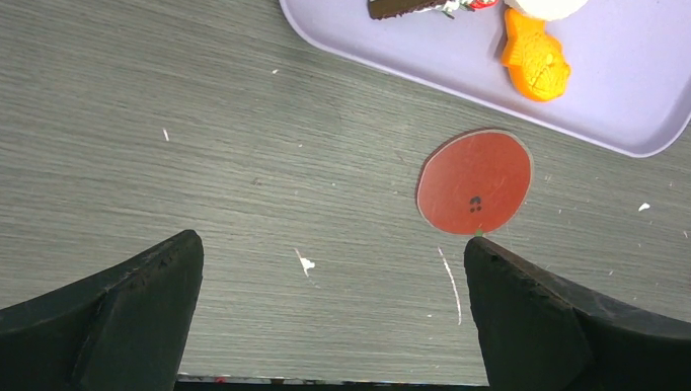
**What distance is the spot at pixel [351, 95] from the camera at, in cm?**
Relative to the camera, the spot at pixel [351, 95] sits at a depth of 25.8 centimeters.

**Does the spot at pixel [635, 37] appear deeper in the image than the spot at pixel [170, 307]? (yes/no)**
yes

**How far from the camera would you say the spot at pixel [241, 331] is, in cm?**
The camera sees the spot at pixel [241, 331] at a depth of 30.2 centimeters.

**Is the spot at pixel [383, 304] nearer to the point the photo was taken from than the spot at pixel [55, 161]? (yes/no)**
no

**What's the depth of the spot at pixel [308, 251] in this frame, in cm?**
From the viewpoint of this photo, the spot at pixel [308, 251] is 29.2 centimeters away.

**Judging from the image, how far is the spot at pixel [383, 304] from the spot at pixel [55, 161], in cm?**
The distance from the spot at pixel [383, 304] to the spot at pixel [55, 161] is 23.0 centimeters.

